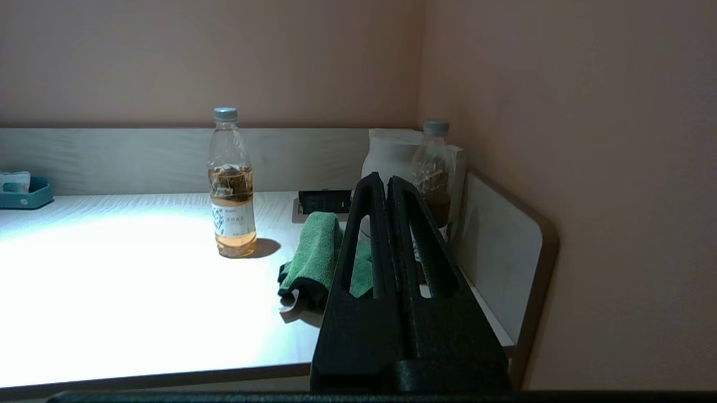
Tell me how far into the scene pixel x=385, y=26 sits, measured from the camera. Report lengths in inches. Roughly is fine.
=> 30
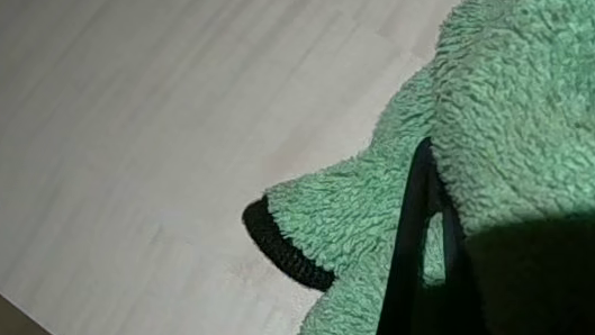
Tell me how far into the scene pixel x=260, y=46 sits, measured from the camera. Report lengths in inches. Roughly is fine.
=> 15
